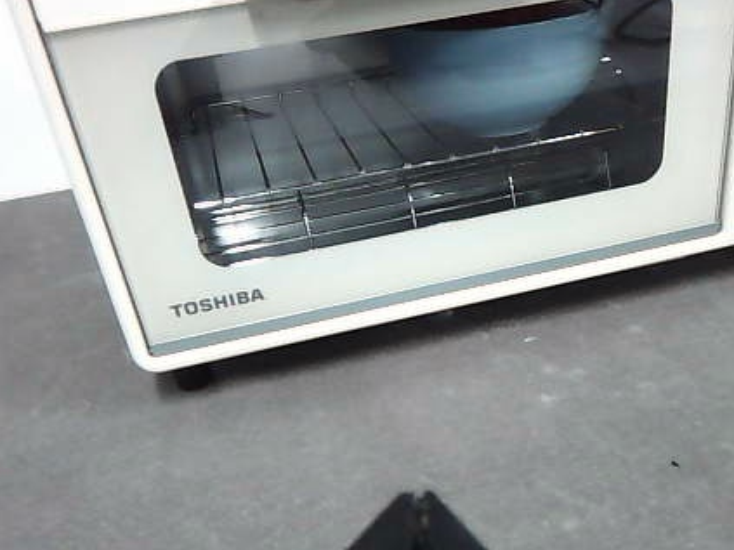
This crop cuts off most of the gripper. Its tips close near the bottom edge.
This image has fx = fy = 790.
> Where's the blue bowl located at x=493, y=72 relative to you, gripper frame, all three ways?
Right: 1.3 inches, up: 2.7 inches, forward: 10.2 inches.
